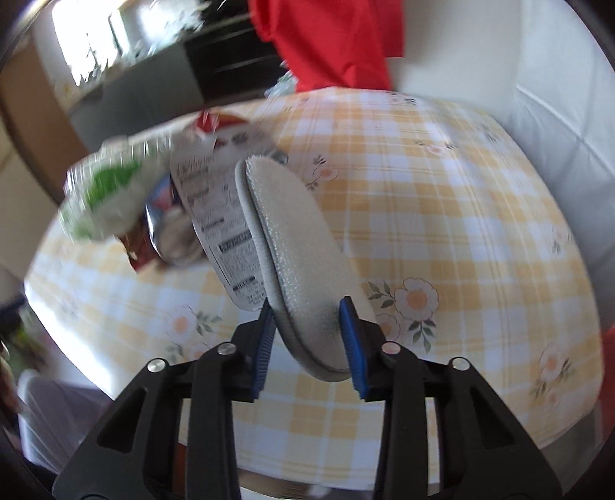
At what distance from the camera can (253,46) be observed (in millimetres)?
1288

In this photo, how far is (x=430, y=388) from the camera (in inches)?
2.38

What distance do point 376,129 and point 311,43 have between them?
23.5 cm

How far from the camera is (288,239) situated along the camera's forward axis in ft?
0.375

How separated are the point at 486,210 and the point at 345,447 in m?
0.272

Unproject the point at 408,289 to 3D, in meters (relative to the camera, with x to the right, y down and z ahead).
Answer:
(0.084, 0.036, 0.184)

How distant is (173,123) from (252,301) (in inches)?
23.10

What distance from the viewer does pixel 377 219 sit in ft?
0.747

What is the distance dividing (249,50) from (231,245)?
6.316 feet

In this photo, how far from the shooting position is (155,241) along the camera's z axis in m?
0.175

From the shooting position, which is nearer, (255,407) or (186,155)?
(255,407)

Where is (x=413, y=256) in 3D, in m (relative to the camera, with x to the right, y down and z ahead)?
(0.096, 0.009, 0.200)

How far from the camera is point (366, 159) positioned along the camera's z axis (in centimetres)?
28.2

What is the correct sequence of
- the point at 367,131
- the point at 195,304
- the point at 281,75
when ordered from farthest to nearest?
the point at 281,75
the point at 367,131
the point at 195,304

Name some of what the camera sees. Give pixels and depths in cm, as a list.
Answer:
- silver can (168, 230): 17.8 cm
- printed card (221, 221): 18.8 cm

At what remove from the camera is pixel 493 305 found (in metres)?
0.159

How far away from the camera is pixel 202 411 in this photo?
4.7 cm

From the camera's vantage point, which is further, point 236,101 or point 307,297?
point 236,101
